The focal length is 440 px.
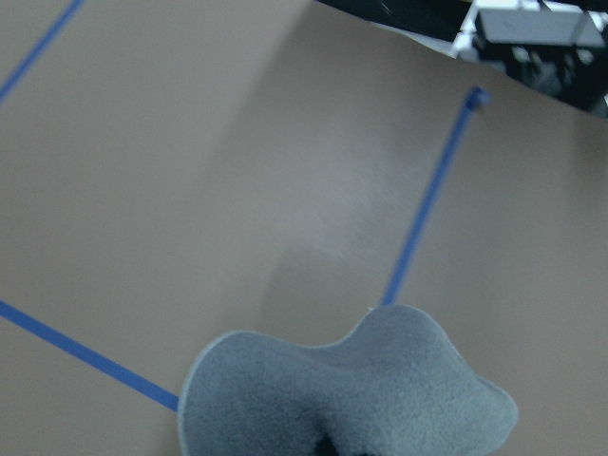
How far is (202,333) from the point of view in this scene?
1.146ft

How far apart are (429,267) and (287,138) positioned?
0.566ft

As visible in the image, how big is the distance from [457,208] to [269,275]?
6.95 inches

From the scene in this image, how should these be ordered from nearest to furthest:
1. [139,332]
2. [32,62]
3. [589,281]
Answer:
[139,332] < [589,281] < [32,62]

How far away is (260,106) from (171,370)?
0.807ft

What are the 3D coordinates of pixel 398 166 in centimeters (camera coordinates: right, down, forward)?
(8.5, -5.5, 40.2)

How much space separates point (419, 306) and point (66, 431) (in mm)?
287

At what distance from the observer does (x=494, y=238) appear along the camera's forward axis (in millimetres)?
383

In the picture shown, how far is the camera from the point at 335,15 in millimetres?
454

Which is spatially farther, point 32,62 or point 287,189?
point 32,62

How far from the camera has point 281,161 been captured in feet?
1.312

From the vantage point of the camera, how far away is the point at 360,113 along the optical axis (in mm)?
418

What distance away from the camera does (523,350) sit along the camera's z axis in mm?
354

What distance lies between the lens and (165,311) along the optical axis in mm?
354

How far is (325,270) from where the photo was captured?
0.369 metres

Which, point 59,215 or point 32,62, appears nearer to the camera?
point 59,215

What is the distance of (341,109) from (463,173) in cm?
12.8

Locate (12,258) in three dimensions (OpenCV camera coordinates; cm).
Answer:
(-24.2, 2.7, 36.3)

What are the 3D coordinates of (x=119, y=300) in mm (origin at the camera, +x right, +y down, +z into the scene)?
(-150, 60, 355)

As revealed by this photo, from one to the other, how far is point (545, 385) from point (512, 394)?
0.095ft

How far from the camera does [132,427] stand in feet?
1.072

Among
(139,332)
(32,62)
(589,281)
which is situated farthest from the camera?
(32,62)
